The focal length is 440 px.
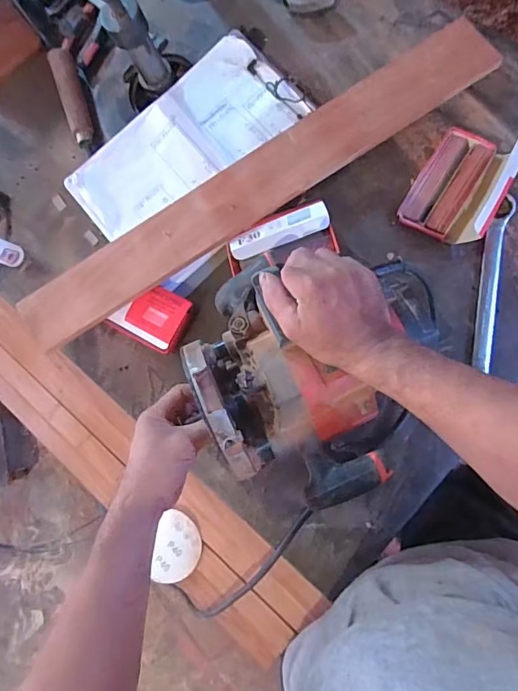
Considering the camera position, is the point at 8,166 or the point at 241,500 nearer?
the point at 241,500

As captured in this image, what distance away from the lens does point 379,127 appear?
536 millimetres

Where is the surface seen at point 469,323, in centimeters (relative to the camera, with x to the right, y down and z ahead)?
(25.3, -2.7, 52.9)

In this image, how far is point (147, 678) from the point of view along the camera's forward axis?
53.30 inches

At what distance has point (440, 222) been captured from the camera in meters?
0.53

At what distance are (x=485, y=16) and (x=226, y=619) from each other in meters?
1.59

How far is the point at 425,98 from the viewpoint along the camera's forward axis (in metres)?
0.54

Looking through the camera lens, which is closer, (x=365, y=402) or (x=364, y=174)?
(x=365, y=402)

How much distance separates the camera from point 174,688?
1.34 meters

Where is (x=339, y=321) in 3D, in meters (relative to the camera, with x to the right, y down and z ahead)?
(0.073, -0.022, 0.397)

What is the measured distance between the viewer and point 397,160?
0.56 metres

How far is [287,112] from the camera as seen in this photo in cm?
57.5

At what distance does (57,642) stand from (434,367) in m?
0.38

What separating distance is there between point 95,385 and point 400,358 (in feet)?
1.40

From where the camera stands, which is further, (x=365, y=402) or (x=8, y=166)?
(x=8, y=166)

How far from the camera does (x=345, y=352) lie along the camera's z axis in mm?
399

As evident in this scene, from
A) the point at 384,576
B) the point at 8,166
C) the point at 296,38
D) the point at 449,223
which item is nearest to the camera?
the point at 384,576

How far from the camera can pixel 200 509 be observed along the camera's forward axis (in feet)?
1.93

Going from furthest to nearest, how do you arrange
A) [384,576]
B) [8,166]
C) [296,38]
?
[8,166], [296,38], [384,576]

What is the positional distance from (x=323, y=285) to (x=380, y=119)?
0.909ft

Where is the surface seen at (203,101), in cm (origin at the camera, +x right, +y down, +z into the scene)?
(-7.5, -33.1, 58.7)

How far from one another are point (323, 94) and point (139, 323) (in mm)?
384

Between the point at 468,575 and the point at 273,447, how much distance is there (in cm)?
20.8
